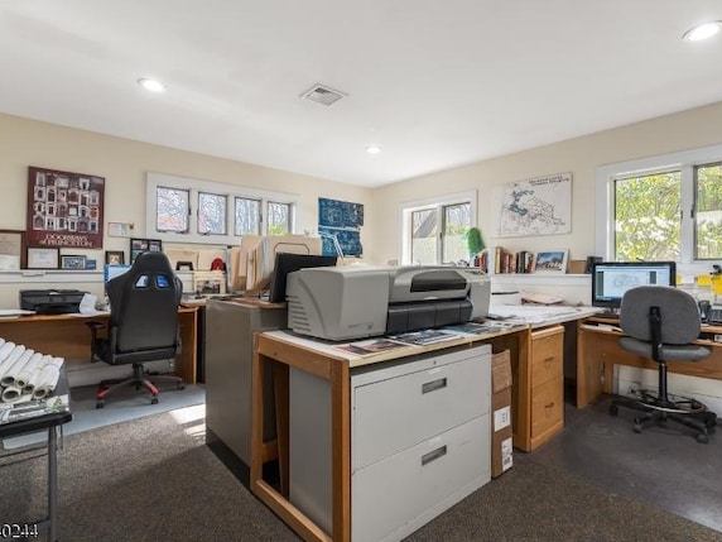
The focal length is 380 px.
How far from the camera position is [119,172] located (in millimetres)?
3723

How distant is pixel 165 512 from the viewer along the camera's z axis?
1.66m

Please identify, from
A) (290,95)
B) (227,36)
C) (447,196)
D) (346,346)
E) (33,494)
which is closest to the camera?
(346,346)

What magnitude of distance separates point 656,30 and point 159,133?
383cm

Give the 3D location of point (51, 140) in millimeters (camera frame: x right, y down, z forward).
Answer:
(-2715, -1142, 3404)

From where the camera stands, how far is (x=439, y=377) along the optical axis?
1.57m

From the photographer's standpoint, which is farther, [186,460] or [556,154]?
[556,154]

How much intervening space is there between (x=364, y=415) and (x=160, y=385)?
2934 mm

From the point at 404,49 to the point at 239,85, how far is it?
1193mm

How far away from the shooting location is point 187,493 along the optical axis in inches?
70.9

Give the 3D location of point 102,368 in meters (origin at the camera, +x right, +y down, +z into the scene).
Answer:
(-2.45, 0.92, 3.67)

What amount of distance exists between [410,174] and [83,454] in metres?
4.22

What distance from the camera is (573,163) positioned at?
138 inches

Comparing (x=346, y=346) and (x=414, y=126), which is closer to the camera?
(x=346, y=346)

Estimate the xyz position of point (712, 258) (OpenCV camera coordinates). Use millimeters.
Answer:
(2701, -97, 2795)

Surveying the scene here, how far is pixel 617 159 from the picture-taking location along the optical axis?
3.21 meters

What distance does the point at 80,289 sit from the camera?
3510mm

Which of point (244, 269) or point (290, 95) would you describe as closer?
point (244, 269)

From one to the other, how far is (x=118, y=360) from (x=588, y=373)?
145 inches

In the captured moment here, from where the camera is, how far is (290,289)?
5.62 feet

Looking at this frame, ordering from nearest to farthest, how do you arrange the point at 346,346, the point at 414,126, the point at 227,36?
1. the point at 346,346
2. the point at 227,36
3. the point at 414,126

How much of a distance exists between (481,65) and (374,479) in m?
2.36

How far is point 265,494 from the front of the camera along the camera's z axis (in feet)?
5.58
